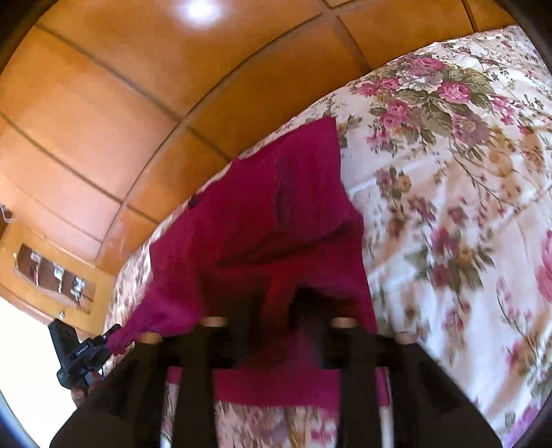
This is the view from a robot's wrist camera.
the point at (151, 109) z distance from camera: 35.9 cm
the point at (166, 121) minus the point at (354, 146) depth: 16.2 cm
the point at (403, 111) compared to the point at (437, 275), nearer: The point at (437, 275)
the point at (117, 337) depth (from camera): 25.1 cm
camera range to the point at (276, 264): 21.0 cm
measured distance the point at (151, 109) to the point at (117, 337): 45.4 cm
